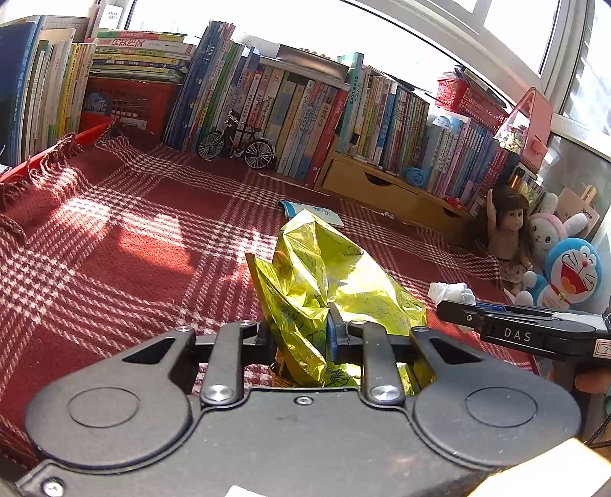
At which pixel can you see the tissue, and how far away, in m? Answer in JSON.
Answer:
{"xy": [447, 291], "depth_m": 0.237}

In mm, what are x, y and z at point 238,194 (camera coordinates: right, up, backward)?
(-109, 78, -461)

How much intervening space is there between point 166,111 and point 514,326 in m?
0.648

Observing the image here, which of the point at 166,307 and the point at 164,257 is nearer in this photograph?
the point at 166,307

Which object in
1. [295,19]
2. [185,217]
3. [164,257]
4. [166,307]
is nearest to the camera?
[166,307]

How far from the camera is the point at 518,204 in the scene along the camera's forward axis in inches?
22.01

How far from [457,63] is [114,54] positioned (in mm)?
919

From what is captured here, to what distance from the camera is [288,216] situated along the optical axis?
1.467 feet

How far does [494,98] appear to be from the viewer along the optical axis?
1.910 ft

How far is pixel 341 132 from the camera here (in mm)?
617

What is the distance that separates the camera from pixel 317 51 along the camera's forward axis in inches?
25.71

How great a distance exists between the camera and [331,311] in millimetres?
130

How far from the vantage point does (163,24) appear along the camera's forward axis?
23.01 inches

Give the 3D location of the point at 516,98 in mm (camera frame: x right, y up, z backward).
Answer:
(711, 474, -663)

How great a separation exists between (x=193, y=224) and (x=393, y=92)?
54.7 cm

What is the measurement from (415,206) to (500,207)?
232mm

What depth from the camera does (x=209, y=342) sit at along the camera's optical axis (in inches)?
3.71

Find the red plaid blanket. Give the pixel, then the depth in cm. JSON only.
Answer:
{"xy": [115, 237], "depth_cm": 26.9}

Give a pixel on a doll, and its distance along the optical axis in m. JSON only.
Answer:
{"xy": [510, 230], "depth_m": 0.588}

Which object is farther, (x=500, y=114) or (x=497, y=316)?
(x=500, y=114)

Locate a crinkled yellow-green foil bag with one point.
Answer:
[325,276]
